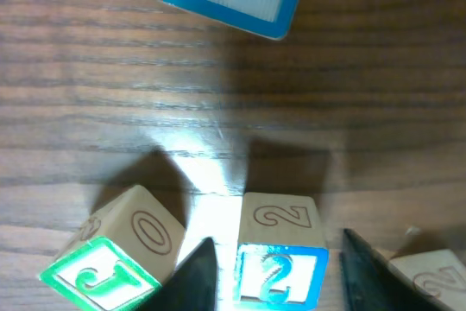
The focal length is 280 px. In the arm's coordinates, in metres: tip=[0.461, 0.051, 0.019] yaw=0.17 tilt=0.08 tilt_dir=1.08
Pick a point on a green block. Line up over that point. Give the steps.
Green block: pixel (96, 276)
Going straight down, the gripper lands at: (270, 257)
Offset right in the image ≈ -0.056 m
Offset up in the image ≈ -0.003 m
Image right, in the arm's axes = (cos(yaw), sin(yaw)) = (cos(0.17), sin(0.17)) = (0.986, 0.169)
Image up, in the arm's axes = (-sin(yaw), cos(yaw)) = (-0.169, 0.986)
Move = offset right × image right + offset up × image up = -0.056 × (0.986, 0.169) + (-0.003) × (-0.169, 0.986) = (-0.055, -0.012) m
Goal = tip + move = (0.461, 0.051) + (-0.055, -0.012) = (0.406, 0.039) m
Distance to move = √((-0.055)² + (-0.012)²) = 0.056 m
Lined up before moving (within 0.02 m)? 0.056 ≥ 0.02, so no
